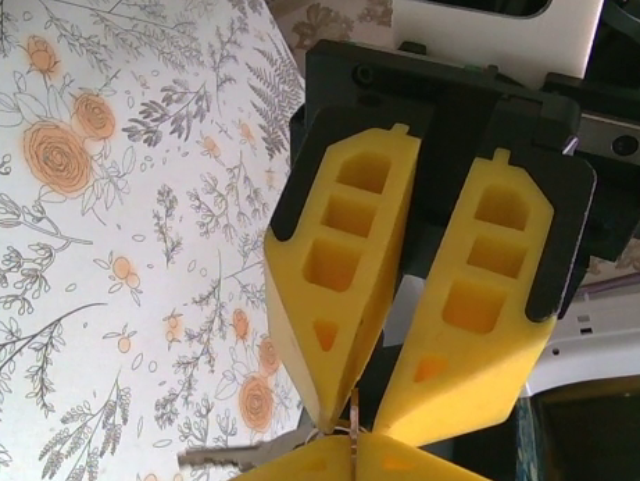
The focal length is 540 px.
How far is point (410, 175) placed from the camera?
120mm

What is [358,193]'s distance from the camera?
0.385 feet

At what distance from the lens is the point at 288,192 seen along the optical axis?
0.119m

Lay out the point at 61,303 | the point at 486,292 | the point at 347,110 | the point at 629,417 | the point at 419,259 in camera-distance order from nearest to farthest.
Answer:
the point at 486,292
the point at 347,110
the point at 419,259
the point at 61,303
the point at 629,417

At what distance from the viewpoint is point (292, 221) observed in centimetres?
11.5

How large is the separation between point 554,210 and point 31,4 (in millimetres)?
297

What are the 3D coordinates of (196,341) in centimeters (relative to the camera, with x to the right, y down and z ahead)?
(-7.7, 6.3, 34.0)

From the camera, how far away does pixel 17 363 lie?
23.6cm

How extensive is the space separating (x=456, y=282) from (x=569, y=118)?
0.050 metres

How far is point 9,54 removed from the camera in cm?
27.5

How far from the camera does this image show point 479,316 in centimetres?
10.7

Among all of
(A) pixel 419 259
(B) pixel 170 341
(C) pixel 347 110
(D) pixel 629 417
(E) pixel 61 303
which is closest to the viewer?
(C) pixel 347 110

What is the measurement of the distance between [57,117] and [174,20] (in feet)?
0.511

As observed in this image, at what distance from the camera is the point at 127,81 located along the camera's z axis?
346 mm

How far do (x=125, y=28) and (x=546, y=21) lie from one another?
30.4cm

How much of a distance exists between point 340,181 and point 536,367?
33.5 centimetres

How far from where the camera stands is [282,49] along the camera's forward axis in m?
0.568

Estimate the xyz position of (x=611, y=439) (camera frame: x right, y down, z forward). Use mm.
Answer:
(1849, 1263, 3284)

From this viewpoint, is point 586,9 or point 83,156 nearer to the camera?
point 586,9

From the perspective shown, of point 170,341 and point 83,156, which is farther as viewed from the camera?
point 170,341

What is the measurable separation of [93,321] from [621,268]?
27.64 inches

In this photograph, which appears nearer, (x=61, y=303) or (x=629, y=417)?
(x=61, y=303)

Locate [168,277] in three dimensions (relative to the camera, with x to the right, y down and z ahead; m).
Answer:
(-0.092, 0.023, 0.332)
